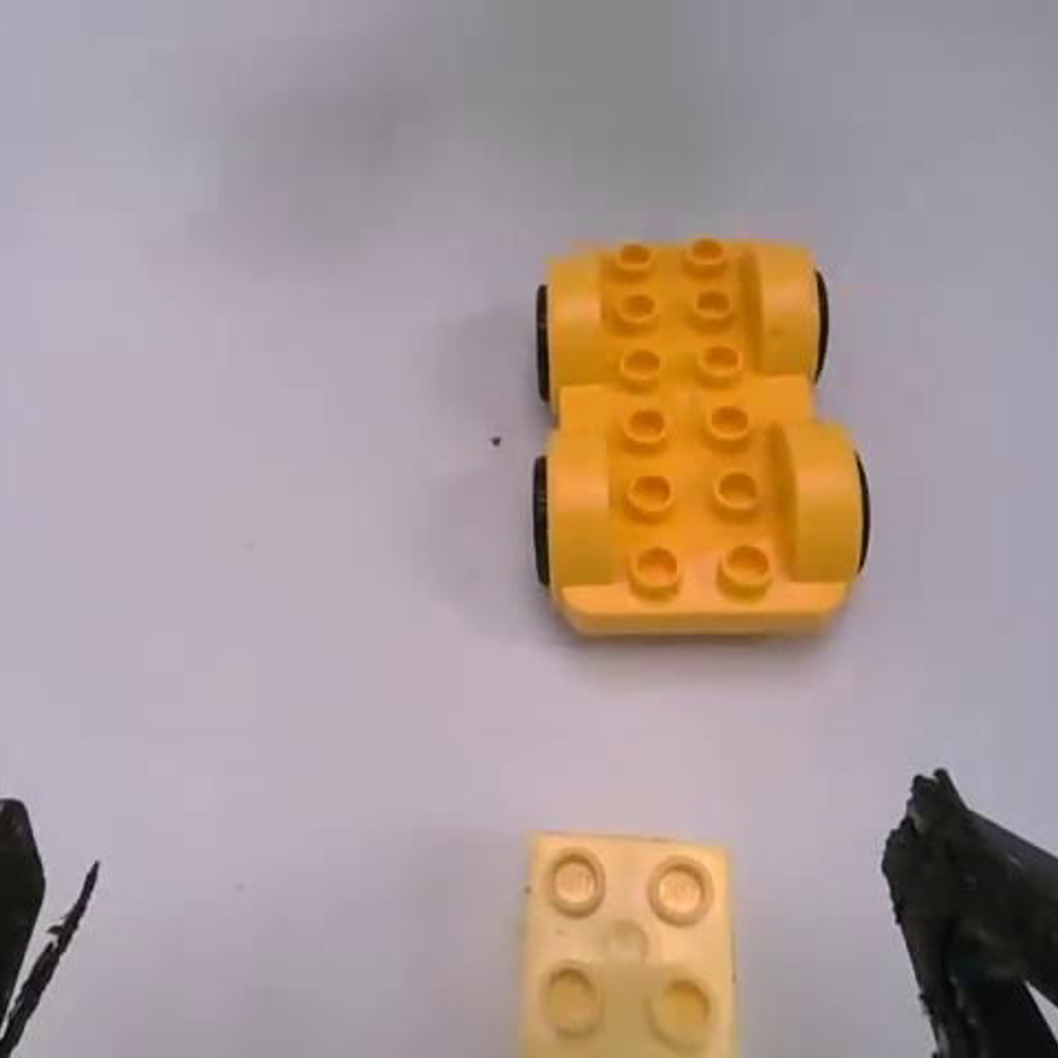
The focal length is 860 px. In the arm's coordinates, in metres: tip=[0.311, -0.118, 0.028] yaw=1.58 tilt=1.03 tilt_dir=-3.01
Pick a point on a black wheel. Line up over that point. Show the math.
Black wheel: at (541, 468)
Where the gripper would land: (517, 916)
Offset right in the image ≈ 0.010 m
Offset up in the image ≈ 0.081 m
Image right, in the arm's axes = (cos(yaw), sin(yaw)) = (cos(1.58), sin(1.58)) = (-0.009, 1.000)
Image up, in the arm's axes = (-sin(yaw), cos(yaw)) = (-1.000, -0.009)
Move = offset right · image right + offset up · image up = 0.010 · (-0.009, 1.000) + 0.081 · (-1.000, -0.009) = (-0.081, 0.009) m
Goal = tip + move = (0.311, -0.118) + (-0.081, 0.009) = (0.230, -0.109) m
Length of the move = √((-0.081)² + 0.009²) = 0.081 m
Lined up already (within 0.02 m)? 0.081 ≥ 0.02, so no
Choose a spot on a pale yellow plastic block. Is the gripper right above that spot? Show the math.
Pale yellow plastic block: at (629, 937)
Where the gripper would land: (517, 916)
Offset right in the image ≈ 0.017 m
Offset up in the image ≈ -0.003 m
Image right, in the arm's axes = (cos(yaw), sin(yaw)) = (cos(1.58), sin(1.58)) = (-0.009, 1.000)
Image up, in the arm's axes = (-sin(yaw), cos(yaw)) = (-1.000, -0.009)
Move = offset right · image right + offset up · image up = 0.017 · (-0.009, 1.000) + (-0.003) · (-1.000, -0.009) = (0.003, 0.017) m
Goal = tip + move = (0.311, -0.118) + (0.003, 0.017) = (0.314, -0.101) m
Length of the move = √(0.003² + 0.017²) = 0.017 m
Lined up (within 0.02 m)? 0.017 < 0.02, so yes
